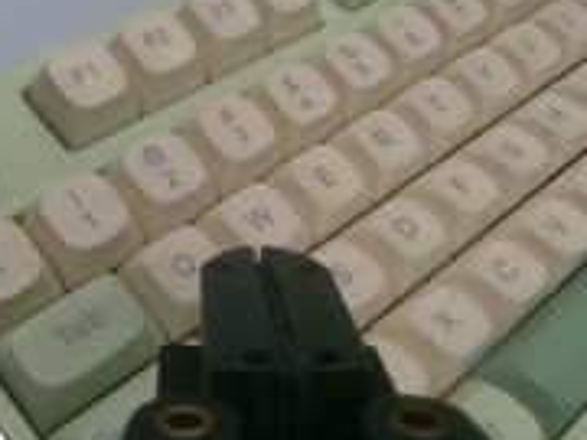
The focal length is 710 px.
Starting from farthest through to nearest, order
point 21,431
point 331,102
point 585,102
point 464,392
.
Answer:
1. point 585,102
2. point 331,102
3. point 464,392
4. point 21,431

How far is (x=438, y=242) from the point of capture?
148 millimetres

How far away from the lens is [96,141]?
14.6 cm

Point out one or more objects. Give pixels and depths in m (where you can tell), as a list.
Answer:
- Tab key (76, 334): 0.115 m
- keys (184, 268)

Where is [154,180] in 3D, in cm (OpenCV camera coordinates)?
(-2.7, -0.8, 13.6)

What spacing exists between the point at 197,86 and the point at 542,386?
0.093 meters

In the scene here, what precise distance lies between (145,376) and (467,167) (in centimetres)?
8.6

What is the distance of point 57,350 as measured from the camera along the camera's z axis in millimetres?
113

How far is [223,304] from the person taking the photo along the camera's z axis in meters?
0.087

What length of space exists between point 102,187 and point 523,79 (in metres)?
0.111

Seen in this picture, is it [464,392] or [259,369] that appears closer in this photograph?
[259,369]

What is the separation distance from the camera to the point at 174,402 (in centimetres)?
7.0

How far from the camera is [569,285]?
15.7 centimetres

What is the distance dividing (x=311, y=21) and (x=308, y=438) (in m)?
0.127

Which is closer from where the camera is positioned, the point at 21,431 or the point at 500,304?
the point at 21,431

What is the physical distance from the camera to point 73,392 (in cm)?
11.1

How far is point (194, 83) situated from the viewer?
0.522 feet

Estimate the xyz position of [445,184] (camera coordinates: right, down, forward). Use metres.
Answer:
(0.031, -0.007, 0.158)
